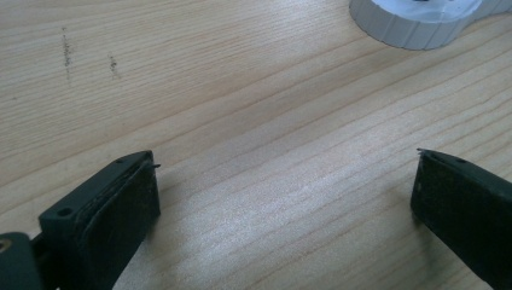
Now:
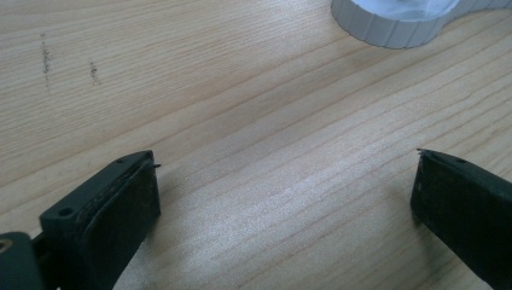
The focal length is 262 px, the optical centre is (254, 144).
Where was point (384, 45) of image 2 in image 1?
[403, 46]
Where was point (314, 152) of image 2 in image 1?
[332, 151]
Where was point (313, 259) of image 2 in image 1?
[331, 256]
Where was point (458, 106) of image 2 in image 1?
[477, 109]
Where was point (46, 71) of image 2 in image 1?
[67, 64]
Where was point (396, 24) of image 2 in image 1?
[417, 25]
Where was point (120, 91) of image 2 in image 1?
[139, 85]
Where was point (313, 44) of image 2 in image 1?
[331, 43]
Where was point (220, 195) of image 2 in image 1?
[239, 190]
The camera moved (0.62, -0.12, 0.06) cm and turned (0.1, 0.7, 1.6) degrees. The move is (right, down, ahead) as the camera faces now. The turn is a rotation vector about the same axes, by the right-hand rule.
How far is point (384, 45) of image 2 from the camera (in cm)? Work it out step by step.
Same point in image 1: (403, 46)
Lens distortion: small
Without the rotation = (403, 46) rotated by (-0.1, -0.7, -1.6) degrees = (396, 43)
Parallax in x = 396 - 384 = 12 px
Pixels from centre = 396 - 254 = 142 px
Depth = (focal length · move right - pixels from centre · move ahead) / parallax = (262 · 0.62 - 142 · 0.06) / 12 = (162.44 - 8.52) / 12 = 153.92 / 12 = 12.8 cm
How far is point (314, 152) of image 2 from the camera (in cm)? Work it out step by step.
Same point in image 1: (332, 151)
Lens distortion: small
Without the rotation = (332, 151) rotated by (-0.1, -0.7, -1.6) degrees = (329, 149)
Parallax in x = 329 - 314 = 15 px
Pixels from centre = 329 - 254 = 75 px
Depth = (focal length · move right - pixels from centre · move ahead) / parallax = (262 · 0.62 - 75 · 0.06) / 15 = (162.44 - 4.5) / 15 = 157.94 / 15 = 10.5 cm
